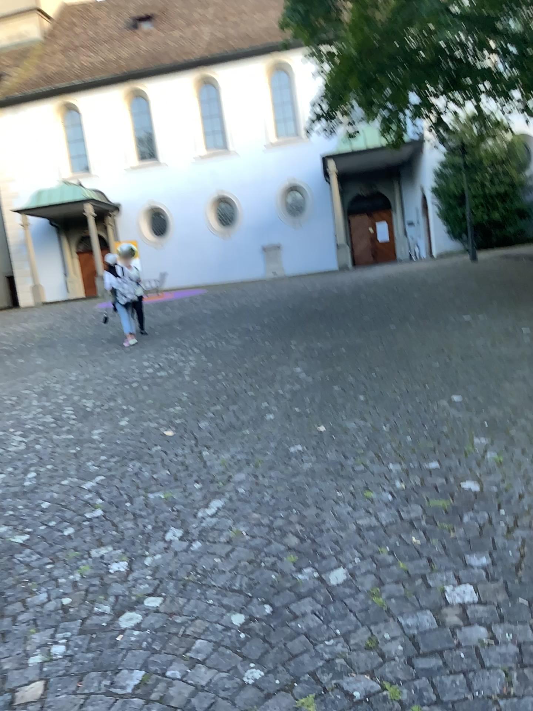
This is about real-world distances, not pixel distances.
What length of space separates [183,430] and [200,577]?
2091mm

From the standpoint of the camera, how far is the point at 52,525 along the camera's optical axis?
322 centimetres

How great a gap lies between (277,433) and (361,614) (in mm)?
2078

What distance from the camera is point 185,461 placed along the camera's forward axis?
387 centimetres

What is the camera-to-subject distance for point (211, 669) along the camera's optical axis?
6.33 ft

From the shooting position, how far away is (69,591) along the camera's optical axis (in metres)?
2.53

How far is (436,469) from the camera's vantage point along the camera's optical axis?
10.1ft

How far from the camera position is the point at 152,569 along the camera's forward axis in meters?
2.60

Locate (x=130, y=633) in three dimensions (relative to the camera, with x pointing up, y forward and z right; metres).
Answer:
(-1.05, 2.18, -0.50)

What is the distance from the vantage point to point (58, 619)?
235 cm

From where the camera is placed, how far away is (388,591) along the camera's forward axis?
2.16 metres

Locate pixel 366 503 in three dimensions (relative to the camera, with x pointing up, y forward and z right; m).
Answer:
(-0.75, 2.87, 0.49)

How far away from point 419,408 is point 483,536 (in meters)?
1.75

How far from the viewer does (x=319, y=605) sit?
216 cm

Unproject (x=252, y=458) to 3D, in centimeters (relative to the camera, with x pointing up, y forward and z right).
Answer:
(-70, 372, -8)

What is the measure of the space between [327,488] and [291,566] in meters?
0.72

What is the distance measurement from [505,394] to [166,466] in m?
2.36
